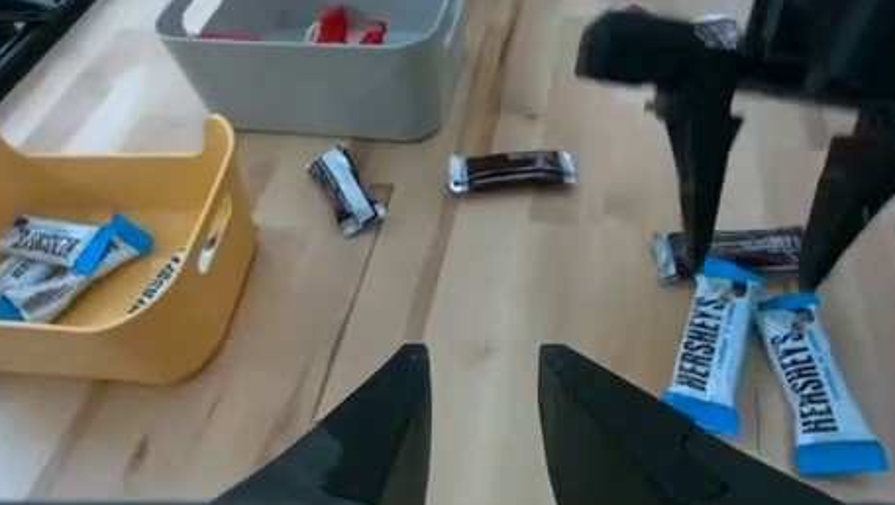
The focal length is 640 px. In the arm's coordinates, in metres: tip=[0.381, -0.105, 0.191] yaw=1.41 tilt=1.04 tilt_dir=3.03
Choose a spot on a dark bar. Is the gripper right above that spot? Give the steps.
Dark bar: at (737, 252)
Going straight down, the gripper lands: below the picture
Gap right in the picture ≈ 0.141 m
Gap up in the picture ≈ 0.165 m
Picture right, in the arm's axes = (cos(yaw), sin(yaw)) = (cos(1.41), sin(1.41)) = (0.160, 0.987)
Picture up, in the arm's axes = (-sin(yaw), cos(yaw)) = (-0.987, 0.160)
Move = gap right × picture right + gap up × picture up = 0.141 × (0.160, 0.987) + 0.165 × (-0.987, 0.160) = (-0.140, 0.166) m
Target = tip + move = (0.381, -0.105) + (-0.140, 0.166) = (0.241, 0.061) m
Distance to move = √((-0.140)² + 0.166²) = 0.217 m
Lined up (within 0.02 m)? 0.217 ≥ 0.02, so no
